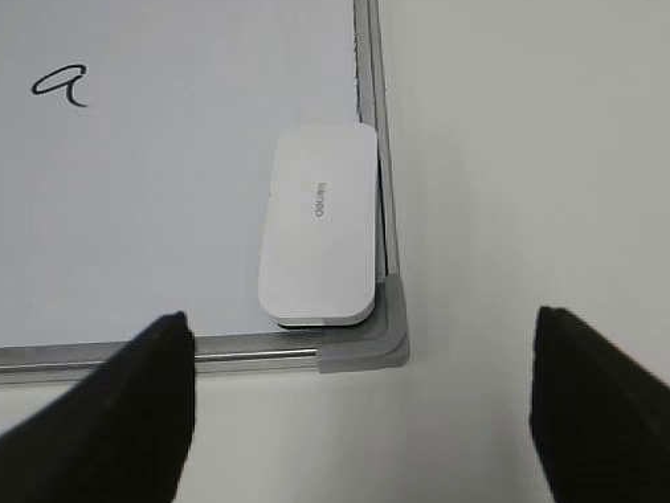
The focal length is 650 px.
Q: Which sits further from the lens, pixel (41, 446) or the eraser located at (322, 223)?
[A] pixel (41, 446) [B] the eraser located at (322, 223)
A: [B]
Q: Which sits further from the lens, pixel (330, 344) or pixel (327, 46)?
[A] pixel (330, 344) [B] pixel (327, 46)
A: [B]
Q: Which sits further from the lens, pixel (450, 246) or pixel (336, 58)?
[A] pixel (336, 58) [B] pixel (450, 246)
A: [A]
Q: What's the distance between the eraser located at (322, 223) and pixel (450, 246)?
[A] 230 mm [B] 79 mm [C] 161 mm [D] 112 mm
A: [B]
Q: What's the 3D distance pixel (330, 344) to pixel (41, 446)?
[A] 259 mm [B] 397 mm
A: [A]
Q: Kindly provide the distance between pixel (327, 46) and pixel (336, 58).
[A] 55 mm [B] 15 mm [C] 29 mm [D] 105 mm
A: [B]
Q: I want to know how far pixel (380, 272) is from the camera.
[A] 175 mm [B] 359 mm
A: [B]
Q: distance from camera to pixel (103, 302)?
[A] 648 mm [B] 1134 mm [C] 370 mm [D] 1983 mm
A: [C]
